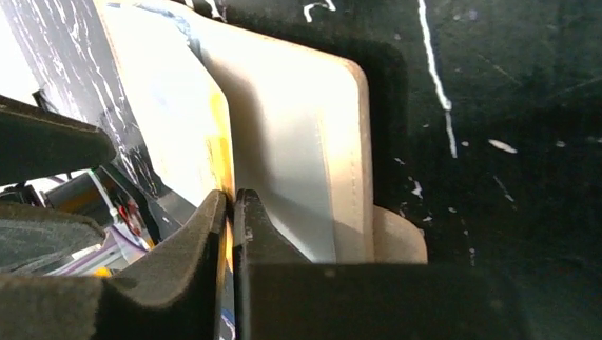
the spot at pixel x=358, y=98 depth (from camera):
3.7 inches
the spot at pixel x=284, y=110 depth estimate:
4.7 inches
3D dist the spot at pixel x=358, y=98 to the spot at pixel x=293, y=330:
2.7 inches
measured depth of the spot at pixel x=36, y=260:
5.7 inches
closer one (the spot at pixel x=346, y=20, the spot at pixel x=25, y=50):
the spot at pixel x=346, y=20
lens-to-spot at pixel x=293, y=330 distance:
1.3 inches
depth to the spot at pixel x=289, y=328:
1.3 inches
